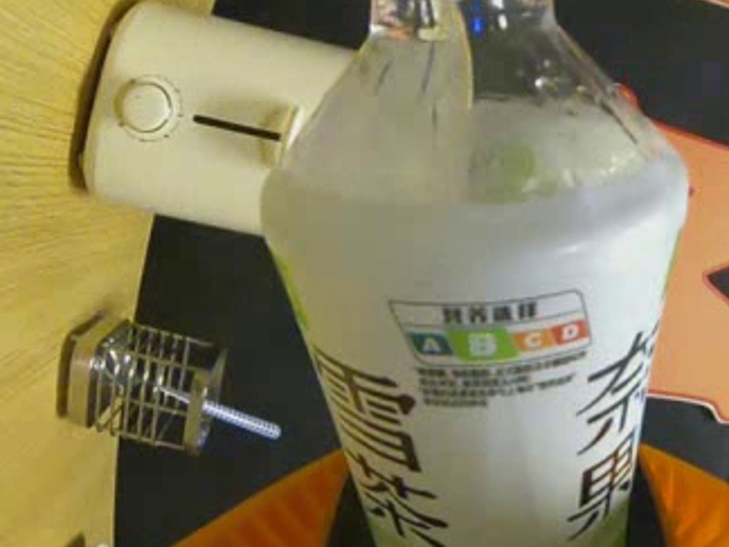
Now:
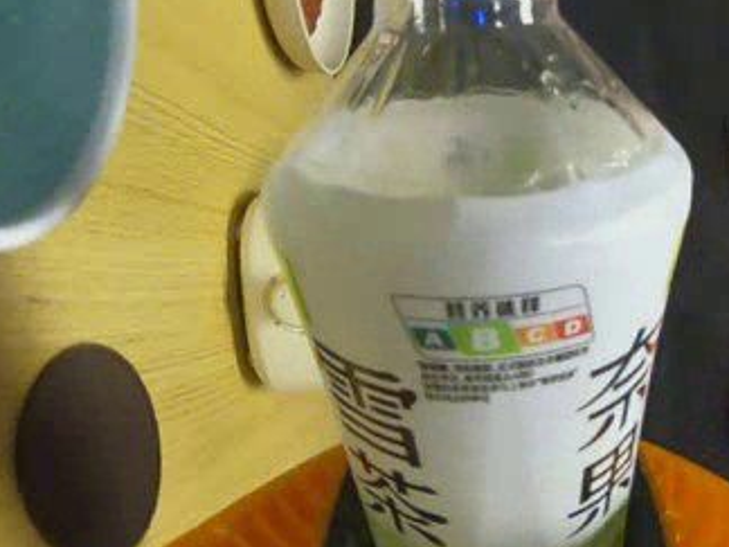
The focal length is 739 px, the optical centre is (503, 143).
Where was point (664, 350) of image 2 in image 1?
hidden
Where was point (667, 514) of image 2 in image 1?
on the gripper
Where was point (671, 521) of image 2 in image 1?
on the gripper
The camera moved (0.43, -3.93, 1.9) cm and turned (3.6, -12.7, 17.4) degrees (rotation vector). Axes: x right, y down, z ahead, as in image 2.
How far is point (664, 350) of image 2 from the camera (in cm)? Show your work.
Same point in image 1: hidden, so can't triangulate
Depth: about 59.9 cm
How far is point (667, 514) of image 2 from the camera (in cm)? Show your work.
Same point in image 1: it moves with the camera, so can't triangulate
Depth: about 10.9 cm
